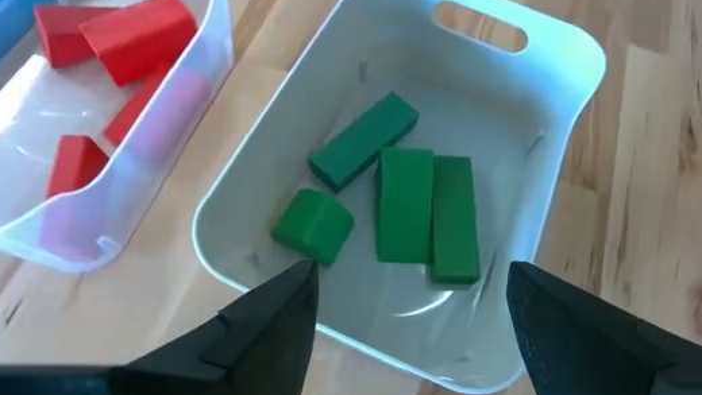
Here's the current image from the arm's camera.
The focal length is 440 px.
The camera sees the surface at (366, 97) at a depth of 11.7 inches.
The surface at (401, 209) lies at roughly 9.8 inches from the camera.
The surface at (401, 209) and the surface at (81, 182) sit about 6.7 inches from each other.
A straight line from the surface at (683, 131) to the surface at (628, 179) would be 2.7 inches long.
